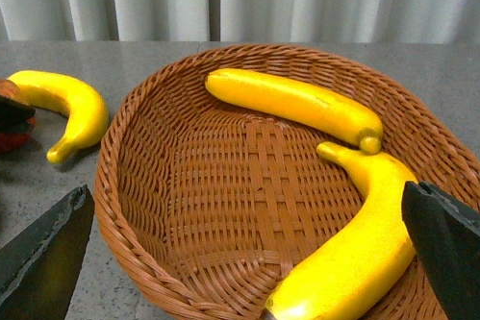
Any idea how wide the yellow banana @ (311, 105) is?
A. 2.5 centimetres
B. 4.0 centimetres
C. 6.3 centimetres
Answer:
B
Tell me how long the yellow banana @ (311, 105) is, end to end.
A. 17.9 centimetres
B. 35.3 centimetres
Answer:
A
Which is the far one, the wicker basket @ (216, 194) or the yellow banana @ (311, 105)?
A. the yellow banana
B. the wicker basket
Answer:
A
